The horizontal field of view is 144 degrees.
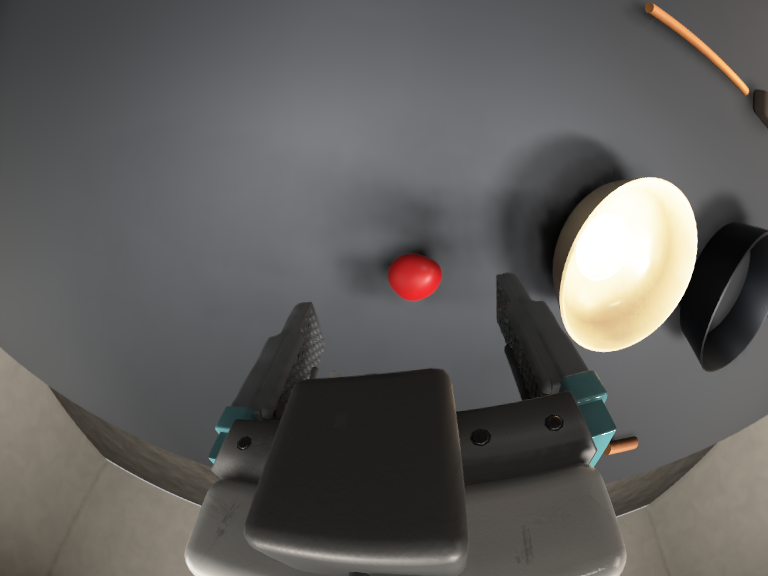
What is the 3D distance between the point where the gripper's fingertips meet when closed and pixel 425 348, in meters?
0.091

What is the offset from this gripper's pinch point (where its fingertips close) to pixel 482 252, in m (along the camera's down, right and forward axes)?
(-0.036, 0.055, 0.038)

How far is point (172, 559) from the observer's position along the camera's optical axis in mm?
2321

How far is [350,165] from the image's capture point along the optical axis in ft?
0.571

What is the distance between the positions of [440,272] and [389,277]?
0.032 meters

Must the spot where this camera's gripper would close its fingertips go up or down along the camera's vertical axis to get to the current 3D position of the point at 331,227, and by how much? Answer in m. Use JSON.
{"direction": "up", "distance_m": 0.051}

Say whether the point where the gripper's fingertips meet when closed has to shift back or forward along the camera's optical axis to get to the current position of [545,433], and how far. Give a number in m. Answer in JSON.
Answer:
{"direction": "back", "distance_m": 0.101}

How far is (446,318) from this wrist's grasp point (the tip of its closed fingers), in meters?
0.075

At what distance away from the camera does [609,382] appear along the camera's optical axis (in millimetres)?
252

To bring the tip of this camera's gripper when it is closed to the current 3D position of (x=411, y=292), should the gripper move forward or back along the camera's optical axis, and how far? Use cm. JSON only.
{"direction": "forward", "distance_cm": 2.8}

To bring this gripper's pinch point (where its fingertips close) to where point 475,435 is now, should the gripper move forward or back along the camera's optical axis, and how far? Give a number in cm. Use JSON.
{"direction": "back", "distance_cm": 9.7}

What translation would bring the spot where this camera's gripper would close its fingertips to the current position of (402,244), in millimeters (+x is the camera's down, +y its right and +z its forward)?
(-40, 1, 40)

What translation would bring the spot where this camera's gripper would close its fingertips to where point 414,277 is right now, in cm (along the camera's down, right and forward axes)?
(-1.8, 0.7, 2.3)

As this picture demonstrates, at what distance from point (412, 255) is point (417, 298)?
0.027m

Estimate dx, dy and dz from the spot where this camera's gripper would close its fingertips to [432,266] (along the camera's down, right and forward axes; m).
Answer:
(-0.025, 0.018, 0.023)

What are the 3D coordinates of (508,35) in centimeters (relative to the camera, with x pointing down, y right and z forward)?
(-14.9, 7.4, 12.6)

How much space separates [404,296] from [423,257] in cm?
2.7

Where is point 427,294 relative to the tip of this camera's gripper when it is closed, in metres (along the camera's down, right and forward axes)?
(-0.008, 0.016, 0.032)

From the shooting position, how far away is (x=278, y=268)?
21.1cm

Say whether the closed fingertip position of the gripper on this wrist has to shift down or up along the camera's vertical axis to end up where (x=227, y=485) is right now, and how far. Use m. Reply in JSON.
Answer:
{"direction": "down", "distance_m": 0.037}
